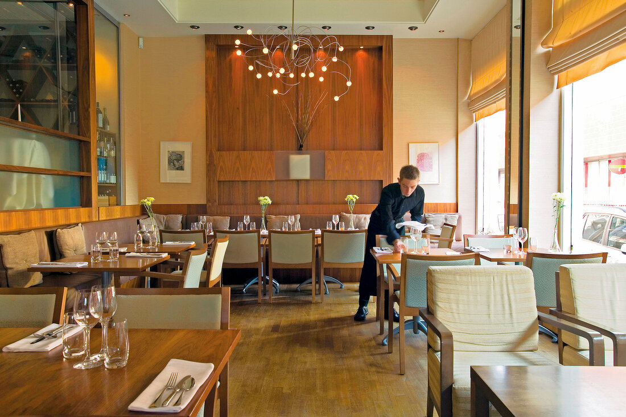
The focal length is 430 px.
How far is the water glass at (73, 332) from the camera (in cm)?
138.7
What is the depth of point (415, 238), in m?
3.600
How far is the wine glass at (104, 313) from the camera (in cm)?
134.4
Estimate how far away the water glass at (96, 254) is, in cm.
370.7
